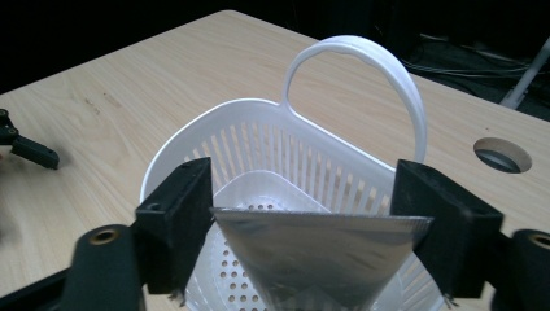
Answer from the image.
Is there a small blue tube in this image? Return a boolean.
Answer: False
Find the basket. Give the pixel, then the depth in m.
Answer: 195,139, 0.18 m
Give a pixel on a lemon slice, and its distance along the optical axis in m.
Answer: Not in the image
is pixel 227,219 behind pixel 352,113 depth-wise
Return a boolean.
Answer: False
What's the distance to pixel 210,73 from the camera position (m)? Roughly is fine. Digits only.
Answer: 0.42
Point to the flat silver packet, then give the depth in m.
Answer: 318,249, 0.07 m
